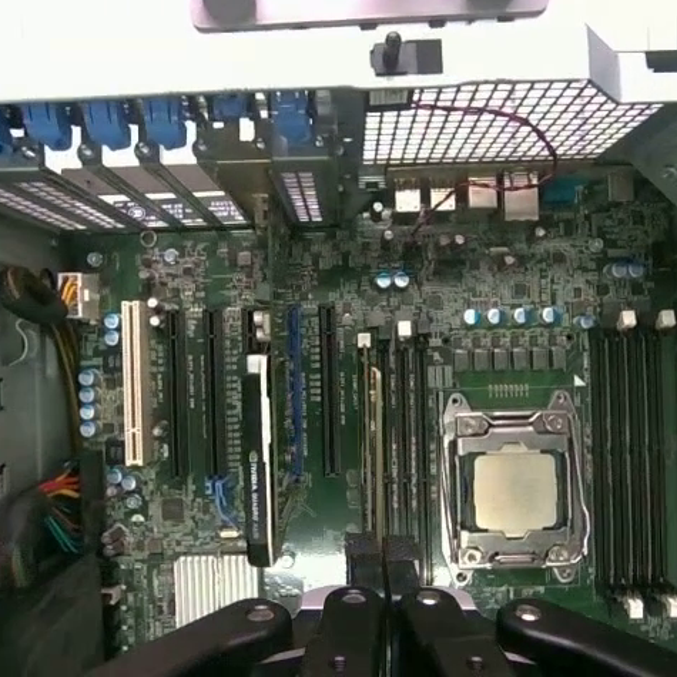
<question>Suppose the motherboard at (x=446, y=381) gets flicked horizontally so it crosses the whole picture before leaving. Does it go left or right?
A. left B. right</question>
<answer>A</answer>
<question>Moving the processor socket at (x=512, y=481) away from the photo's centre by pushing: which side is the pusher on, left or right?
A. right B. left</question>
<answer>B</answer>
